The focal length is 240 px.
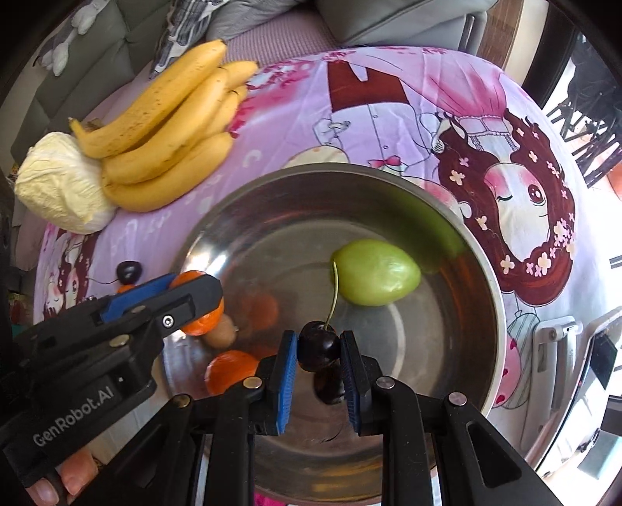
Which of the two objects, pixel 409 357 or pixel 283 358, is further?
pixel 409 357

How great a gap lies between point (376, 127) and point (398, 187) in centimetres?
9.1

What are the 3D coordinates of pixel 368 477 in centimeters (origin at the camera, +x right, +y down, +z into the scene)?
(3.7, 14.2, 12.0)

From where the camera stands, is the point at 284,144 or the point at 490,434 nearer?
the point at 490,434

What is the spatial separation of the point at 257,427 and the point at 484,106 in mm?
321

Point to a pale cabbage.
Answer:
(62,187)

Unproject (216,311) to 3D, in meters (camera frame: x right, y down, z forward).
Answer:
(-0.054, 0.020, 0.122)

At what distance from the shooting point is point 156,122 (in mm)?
153

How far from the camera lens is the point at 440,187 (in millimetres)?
155

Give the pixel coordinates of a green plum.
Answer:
[375,273]

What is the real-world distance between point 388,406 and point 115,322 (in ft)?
0.324

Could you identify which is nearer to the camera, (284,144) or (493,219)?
(493,219)

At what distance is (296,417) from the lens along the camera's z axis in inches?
6.00

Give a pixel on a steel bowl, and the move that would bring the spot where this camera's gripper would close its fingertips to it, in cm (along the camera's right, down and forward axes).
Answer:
(486,273), offset (10.0, -3.7, -1.4)

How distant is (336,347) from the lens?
118 millimetres

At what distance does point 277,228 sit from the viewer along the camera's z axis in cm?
17.4

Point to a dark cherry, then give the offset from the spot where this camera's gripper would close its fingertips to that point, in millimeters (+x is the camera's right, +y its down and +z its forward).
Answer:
(318, 345), offset (0, -1, -12)

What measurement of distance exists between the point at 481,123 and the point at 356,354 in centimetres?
24.4

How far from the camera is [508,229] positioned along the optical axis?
5.44 inches

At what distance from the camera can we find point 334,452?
0.142 m

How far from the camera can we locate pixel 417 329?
148 millimetres
